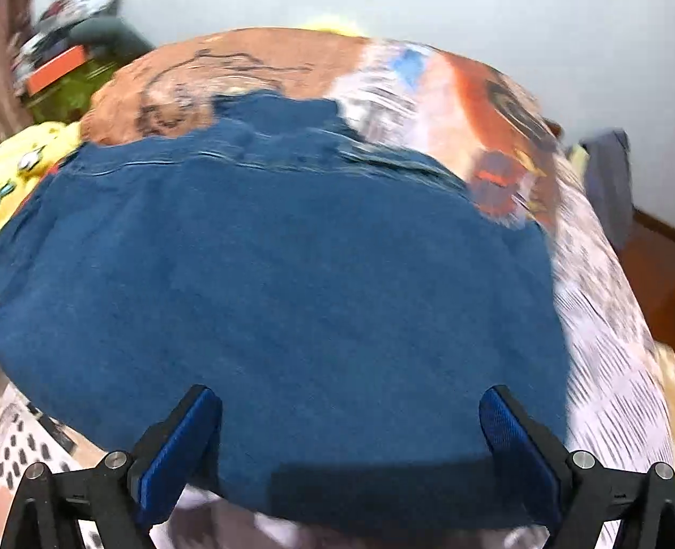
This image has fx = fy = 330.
Tell me how far into the scene point column 498, row 51 sits, measured from the camera. Reply in plain English.
The distance between the lens and point column 498, row 51 is 90 cm.
From the camera, how far is point column 402, row 125? Reply in plain English.
From the lens, point column 402, row 125 is about 34 cm away.
I want the one farther from the camera, point column 541, row 501 or point column 397, row 67. Reply in plain English.
Of point column 541, row 501 and point column 397, row 67, the more remote from the camera is point column 397, row 67.
